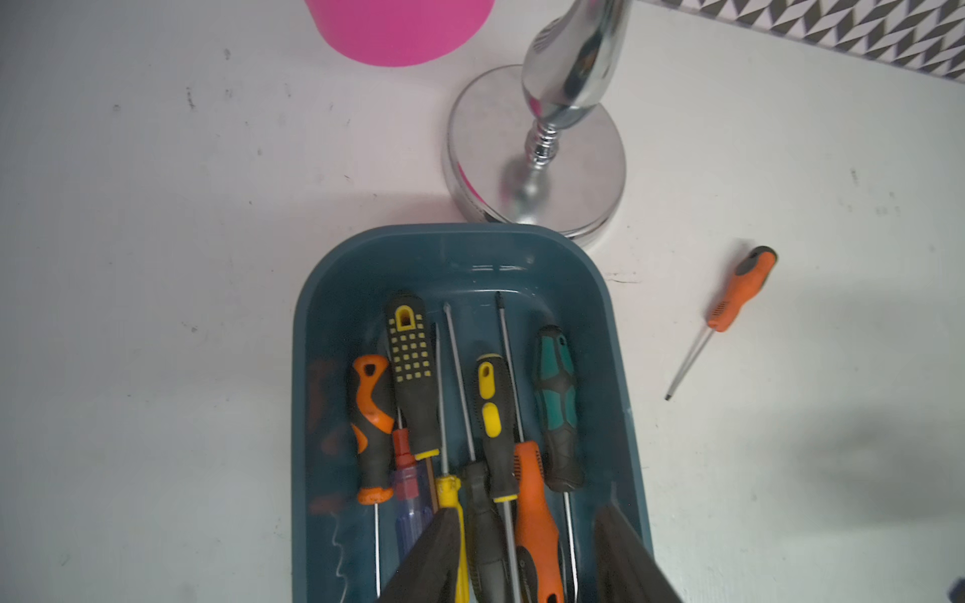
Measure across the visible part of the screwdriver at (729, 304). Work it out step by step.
Physical size ≈ 15.6 cm
Opposite edges: (667, 399), (768, 247)
Size in pixels = √((768 − 667)² + (399 − 247)²) = 182 px
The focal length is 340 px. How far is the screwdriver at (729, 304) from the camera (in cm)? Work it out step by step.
Distance from the camera = focal length × physical size ÷ size in pixels = 340 × 15.6 ÷ 182 = 29.1 cm
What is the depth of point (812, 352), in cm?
30.4
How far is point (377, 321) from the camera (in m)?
0.229
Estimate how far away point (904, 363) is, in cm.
32.1
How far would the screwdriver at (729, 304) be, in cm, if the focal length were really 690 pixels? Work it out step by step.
Distance from the camera = focal length × physical size ÷ size in pixels = 690 × 15.6 ÷ 182 = 59.1 cm
